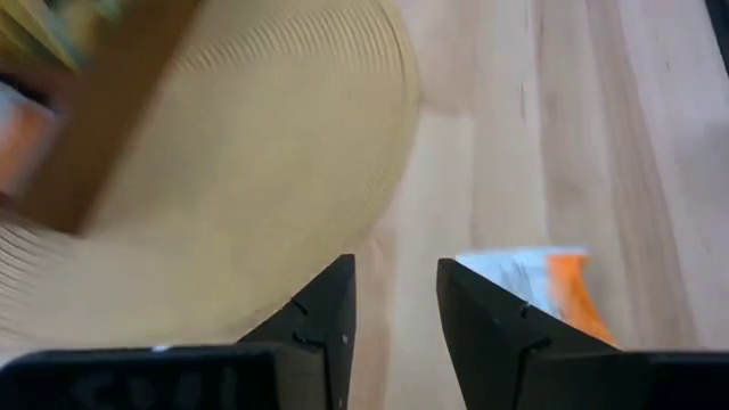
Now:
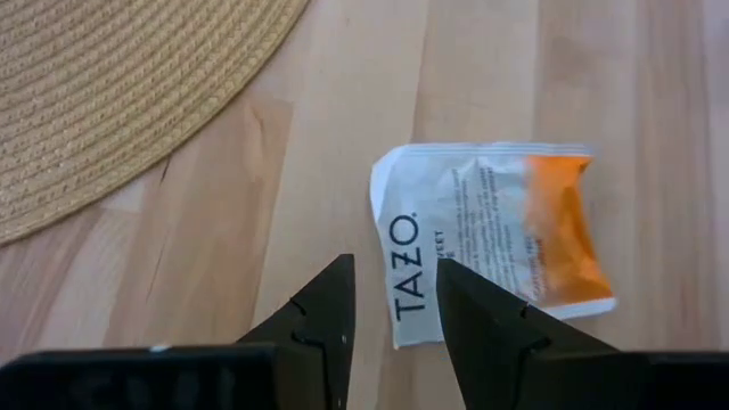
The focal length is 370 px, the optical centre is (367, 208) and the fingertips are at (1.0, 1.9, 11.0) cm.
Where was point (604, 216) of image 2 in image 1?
[604, 297]
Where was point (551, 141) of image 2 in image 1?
[561, 245]
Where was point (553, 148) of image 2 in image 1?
[561, 248]
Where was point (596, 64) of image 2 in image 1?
[584, 191]
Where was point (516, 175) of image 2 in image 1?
[539, 268]
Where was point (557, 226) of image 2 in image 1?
[570, 301]
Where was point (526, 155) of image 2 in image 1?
[545, 254]
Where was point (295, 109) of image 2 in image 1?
[398, 235]
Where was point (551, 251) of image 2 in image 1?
[569, 317]
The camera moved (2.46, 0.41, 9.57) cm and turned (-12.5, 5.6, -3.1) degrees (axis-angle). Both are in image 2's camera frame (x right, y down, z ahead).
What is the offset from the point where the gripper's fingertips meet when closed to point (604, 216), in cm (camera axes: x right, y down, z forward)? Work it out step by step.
Same point in image 1: (604, 297)
Lens distortion: small
With the camera's turn undone = (604, 297) rotated by (12.5, -5.6, 3.1) degrees = (547, 223)
Disparity in x = 547 - 604 = -57 px
Pixels from centre = 547 - 367 = 180 px
Depth = (focal length × move right - pixels from centre × move ahead) / disparity = (370 × 2.46 - 180 × 9.57) / (-57) = (910.2 - 1722.6) / (-57) = -812.4 / (-57) = 14.3 cm
Right of the camera = (x - centre x) × depth / focal length = (604 - 367) × 14.3 / 370 = 9.2 cm
Down from the camera = (y - centre y) × depth / focal length = (216 - 208) × 14.3 / 370 = 0.3 cm
From the fingertips = (right, down, depth) - fingertips = (9.2, 0.3, 14.3) - (1.0, 1.9, 11.0) = (8.2, -1.6, 3.3) cm
Between the fingers? no
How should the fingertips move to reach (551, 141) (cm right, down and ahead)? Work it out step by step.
Same point in image 1: (561, 245)
Lens distortion: small
With the camera's turn undone = (561, 245) rotated by (12.5, -5.6, 3.1) degrees = (517, 173)
Disparity in x = 517 - 551 = -34 px
Pixels from centre = 517 - 367 = 150 px
Depth = (focal length × move right - pixels from centre × move ahead) / disparity = (370 × 2.46 - 150 × 9.57) / (-34) = (910.2 - 1435.5) / (-34) = -525.3 / (-34) = 15.4 cm
Right of the camera = (x - centre x) × depth / focal length = (551 - 367) × 15.4 / 370 = 7.7 cm
Down from the camera = (y - centre y) × depth / focal length = (141 - 208) × 15.4 / 370 = -2.8 cm
From the fingertips = (right, down, depth) - fingertips = (7.7, -2.8, 15.4) - (1.0, 1.9, 11.0) = (6.7, -4.7, 4.4) cm
Between the fingers? no
